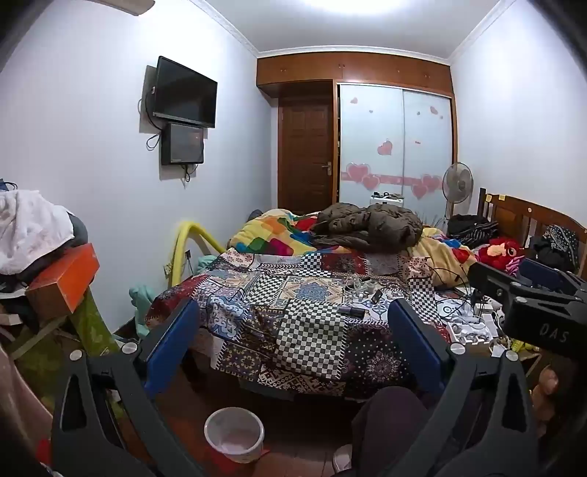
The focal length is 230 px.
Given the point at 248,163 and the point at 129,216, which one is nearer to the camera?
the point at 129,216

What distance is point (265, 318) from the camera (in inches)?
25.17

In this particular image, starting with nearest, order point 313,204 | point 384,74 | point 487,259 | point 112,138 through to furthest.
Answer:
1. point 112,138
2. point 487,259
3. point 384,74
4. point 313,204

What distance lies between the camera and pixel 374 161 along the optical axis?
7.909ft

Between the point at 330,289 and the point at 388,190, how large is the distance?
6.786 feet

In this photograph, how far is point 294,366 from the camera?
557 millimetres

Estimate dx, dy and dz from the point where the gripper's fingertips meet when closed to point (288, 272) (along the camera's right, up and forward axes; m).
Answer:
(-0.019, -0.117, 0.815)

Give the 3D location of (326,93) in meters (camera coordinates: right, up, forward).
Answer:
(0.464, 1.997, 2.683)

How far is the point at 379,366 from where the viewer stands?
0.524m

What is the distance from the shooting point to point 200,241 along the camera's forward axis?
5.858ft

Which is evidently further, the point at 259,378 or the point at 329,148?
the point at 329,148

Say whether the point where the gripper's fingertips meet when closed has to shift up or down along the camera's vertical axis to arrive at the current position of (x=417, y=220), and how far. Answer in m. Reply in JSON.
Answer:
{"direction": "up", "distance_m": 0.120}

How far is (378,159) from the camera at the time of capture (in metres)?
2.392

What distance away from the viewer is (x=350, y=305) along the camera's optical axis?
694 mm

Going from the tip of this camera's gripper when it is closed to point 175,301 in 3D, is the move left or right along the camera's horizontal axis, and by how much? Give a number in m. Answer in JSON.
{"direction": "left", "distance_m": 0.394}

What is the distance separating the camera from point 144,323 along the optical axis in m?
0.962

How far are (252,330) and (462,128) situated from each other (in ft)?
9.501

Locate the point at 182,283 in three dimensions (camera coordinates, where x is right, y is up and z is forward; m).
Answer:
(-0.398, -0.171, 0.728)

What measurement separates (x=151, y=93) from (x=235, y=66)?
4.350 feet

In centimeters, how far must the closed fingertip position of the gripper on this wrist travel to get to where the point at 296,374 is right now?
55.7

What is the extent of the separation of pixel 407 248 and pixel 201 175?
62.68 inches

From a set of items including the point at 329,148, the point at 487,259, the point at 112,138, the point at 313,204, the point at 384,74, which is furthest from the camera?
the point at 313,204

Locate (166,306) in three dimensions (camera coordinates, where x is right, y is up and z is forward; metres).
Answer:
(-0.434, -0.240, 0.653)

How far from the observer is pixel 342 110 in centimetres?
231.9

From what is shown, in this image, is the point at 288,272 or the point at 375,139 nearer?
the point at 288,272

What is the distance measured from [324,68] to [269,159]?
1566mm

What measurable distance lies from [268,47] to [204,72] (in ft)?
4.170
